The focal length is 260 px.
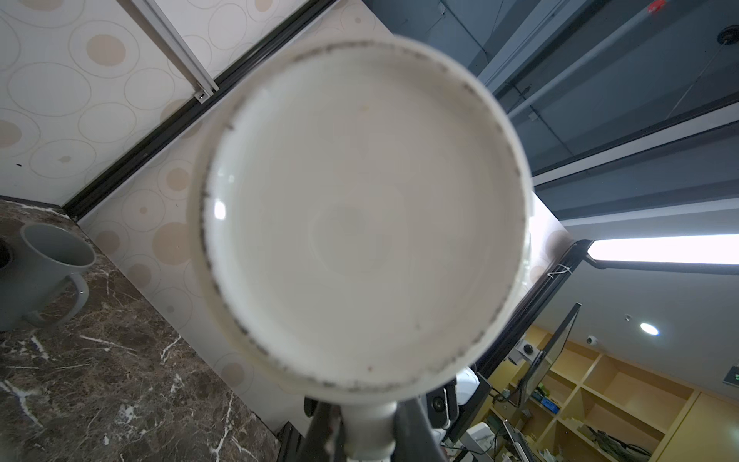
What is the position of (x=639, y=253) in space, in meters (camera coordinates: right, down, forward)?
(0.621, 0.045, 0.585)

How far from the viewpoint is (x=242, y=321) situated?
53 millimetres

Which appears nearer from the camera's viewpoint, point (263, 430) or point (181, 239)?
point (263, 430)

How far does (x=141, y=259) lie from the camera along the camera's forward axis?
65.9 centimetres

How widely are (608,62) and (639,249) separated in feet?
7.218

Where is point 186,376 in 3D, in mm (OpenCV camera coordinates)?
(-360, 271, 516)

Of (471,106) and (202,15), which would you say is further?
(202,15)

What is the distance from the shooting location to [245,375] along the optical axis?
2.188 feet

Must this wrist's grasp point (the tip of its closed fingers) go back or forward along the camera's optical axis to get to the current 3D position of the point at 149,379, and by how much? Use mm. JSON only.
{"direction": "forward", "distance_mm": 354}

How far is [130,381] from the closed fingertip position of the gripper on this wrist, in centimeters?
53.3

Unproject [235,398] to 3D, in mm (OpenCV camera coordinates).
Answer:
(-293, 349, 578)

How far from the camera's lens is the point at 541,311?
740mm

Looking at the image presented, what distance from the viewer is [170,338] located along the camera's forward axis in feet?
1.817

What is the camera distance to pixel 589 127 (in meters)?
2.399

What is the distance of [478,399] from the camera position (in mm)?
434

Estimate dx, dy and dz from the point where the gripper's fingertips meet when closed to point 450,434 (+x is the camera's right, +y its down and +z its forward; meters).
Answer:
(0.144, 0.269, 0.342)

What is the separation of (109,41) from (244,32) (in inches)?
11.14

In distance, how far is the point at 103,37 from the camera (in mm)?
454

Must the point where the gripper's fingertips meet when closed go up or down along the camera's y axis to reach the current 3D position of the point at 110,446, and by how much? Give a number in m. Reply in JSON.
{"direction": "down", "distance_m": 0.212}

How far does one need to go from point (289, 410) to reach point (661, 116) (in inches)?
118.73

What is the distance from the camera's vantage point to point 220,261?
0.052 m

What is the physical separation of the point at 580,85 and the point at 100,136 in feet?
10.107

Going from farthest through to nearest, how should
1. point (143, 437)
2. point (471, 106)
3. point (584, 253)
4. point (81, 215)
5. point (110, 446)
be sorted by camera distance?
point (584, 253)
point (81, 215)
point (143, 437)
point (110, 446)
point (471, 106)

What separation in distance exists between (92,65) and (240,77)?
29.4cm

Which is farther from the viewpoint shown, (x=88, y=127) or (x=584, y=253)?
(x=584, y=253)

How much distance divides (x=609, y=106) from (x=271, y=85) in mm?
3091

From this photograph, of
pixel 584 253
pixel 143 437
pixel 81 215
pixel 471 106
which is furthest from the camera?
pixel 584 253
